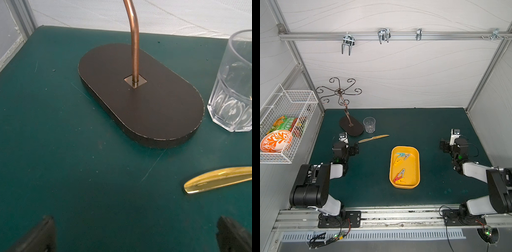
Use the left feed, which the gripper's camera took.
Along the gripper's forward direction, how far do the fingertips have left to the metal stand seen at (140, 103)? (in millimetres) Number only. 147
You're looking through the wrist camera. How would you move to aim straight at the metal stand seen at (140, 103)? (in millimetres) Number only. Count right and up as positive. 1, 23
